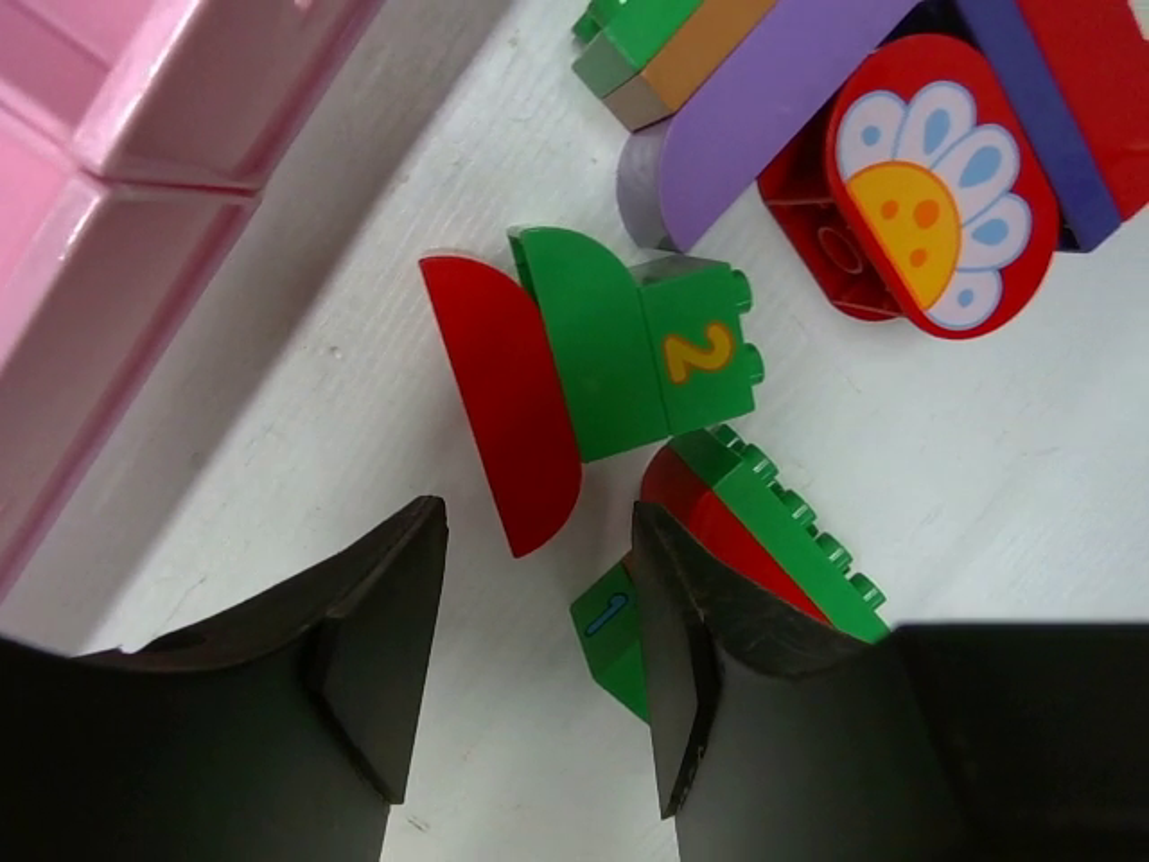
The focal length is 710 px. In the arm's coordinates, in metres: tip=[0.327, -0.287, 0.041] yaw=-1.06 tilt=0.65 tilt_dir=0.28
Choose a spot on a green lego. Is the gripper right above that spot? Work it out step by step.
Green lego: pixel (604, 615)
Where the gripper would land: (535, 516)
Offset right in the image ≈ 0.019 m
Offset up in the image ≈ -0.033 m
Image right, in the arm's axes = (cos(yaw), sin(yaw)) = (cos(-1.06), sin(-1.06)) = (0.489, -0.872)
Image up, in the arm's axes = (-sin(yaw), cos(yaw)) = (0.872, 0.489)
Move = offset right × image right + offset up × image up = 0.019 × (0.489, -0.872) + (-0.033) × (0.872, 0.489) = (-0.019, -0.033) m
New position = tip + move = (0.327, -0.287) + (-0.019, -0.033) = (0.308, -0.320) m
Length of the move = √((-0.019)² + (-0.033)²) = 0.038 m
Lined up (within 0.02 m)? 0.038 ≥ 0.02, so no
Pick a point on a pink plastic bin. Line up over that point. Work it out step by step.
Pink plastic bin: pixel (157, 90)
Where the gripper would land: (535, 516)
Offset right in the image ≈ -0.048 m
Offset up in the image ≈ 0.072 m
Image right, in the arm's axes = (cos(yaw), sin(yaw)) = (cos(-1.06), sin(-1.06)) = (0.489, -0.872)
Image up, in the arm's axes = (-sin(yaw), cos(yaw)) = (0.872, 0.489)
Move = offset right × image right + offset up × image up = -0.048 × (0.489, -0.872) + 0.072 × (0.872, 0.489) = (0.039, 0.077) m
New position = tip + move = (0.327, -0.287) + (0.039, 0.077) = (0.366, -0.210) m
Length of the move = √(0.039² + 0.077²) = 0.086 m
Lined up before moving (within 0.02 m)? 0.086 ≥ 0.02, so no
